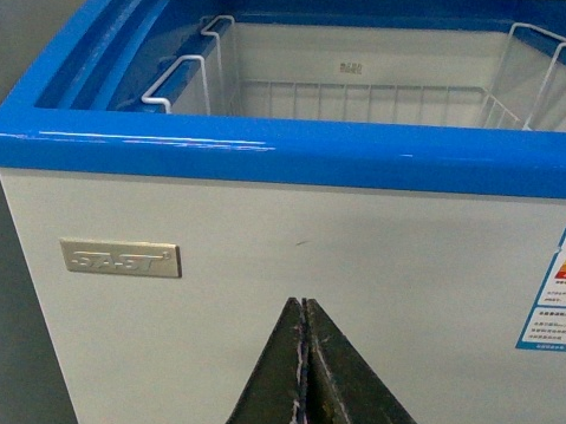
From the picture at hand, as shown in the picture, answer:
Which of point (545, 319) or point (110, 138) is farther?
point (545, 319)

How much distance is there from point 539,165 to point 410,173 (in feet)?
0.20

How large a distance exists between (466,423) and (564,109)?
384mm

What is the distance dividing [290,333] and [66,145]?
7.82 inches

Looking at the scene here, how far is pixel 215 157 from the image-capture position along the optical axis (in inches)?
9.34

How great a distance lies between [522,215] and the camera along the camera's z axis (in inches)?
9.87

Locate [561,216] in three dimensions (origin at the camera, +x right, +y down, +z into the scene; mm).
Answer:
(144, 3, 251)

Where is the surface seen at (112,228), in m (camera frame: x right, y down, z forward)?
(-0.098, 0.010, 0.266)

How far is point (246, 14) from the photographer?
689 millimetres

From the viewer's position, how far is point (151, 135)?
0.24 meters

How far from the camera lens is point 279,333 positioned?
0.09m

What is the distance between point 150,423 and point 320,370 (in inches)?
13.00

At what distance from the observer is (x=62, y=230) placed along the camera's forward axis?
269 mm

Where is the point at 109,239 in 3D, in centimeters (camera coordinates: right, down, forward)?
(-10.2, 1.6, 27.0)

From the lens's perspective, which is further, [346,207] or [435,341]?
[435,341]

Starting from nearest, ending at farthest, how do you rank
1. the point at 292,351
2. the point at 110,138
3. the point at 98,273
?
the point at 292,351 → the point at 110,138 → the point at 98,273

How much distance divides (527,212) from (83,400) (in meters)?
0.33

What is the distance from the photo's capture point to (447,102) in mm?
757

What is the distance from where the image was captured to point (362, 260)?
26.9cm

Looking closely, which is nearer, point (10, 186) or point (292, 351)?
point (292, 351)

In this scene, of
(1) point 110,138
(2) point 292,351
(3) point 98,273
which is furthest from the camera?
(3) point 98,273

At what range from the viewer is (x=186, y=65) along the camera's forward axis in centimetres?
45.6

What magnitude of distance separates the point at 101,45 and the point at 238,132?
0.524 feet
